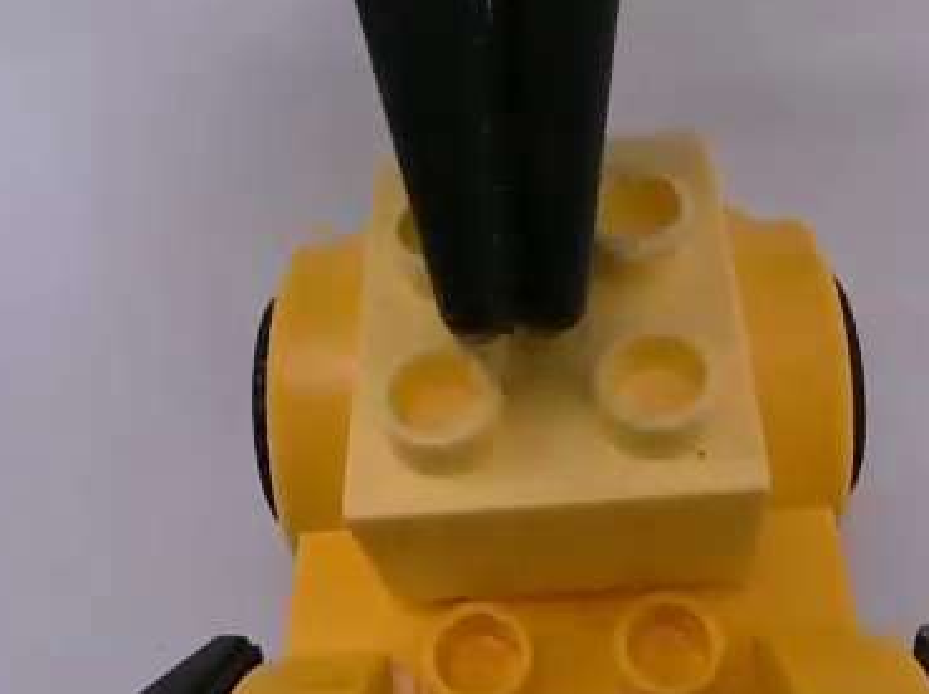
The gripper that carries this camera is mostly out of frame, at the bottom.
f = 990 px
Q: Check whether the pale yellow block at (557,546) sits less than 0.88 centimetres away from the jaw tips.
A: No.
